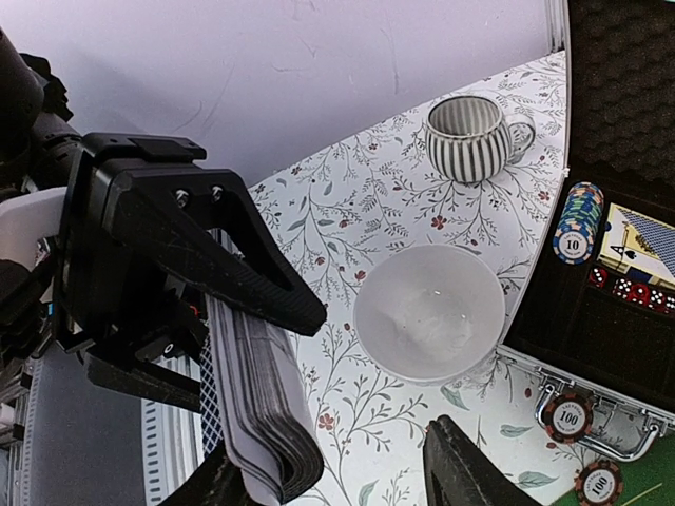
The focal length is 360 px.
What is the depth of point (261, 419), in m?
0.076
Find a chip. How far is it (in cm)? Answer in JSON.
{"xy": [567, 413], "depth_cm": 21.5}
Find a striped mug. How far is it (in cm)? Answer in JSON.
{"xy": [471, 139], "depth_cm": 33.9}
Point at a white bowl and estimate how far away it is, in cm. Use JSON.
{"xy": [429, 311], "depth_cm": 31.0}
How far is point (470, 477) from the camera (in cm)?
6.1
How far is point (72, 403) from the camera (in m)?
0.431
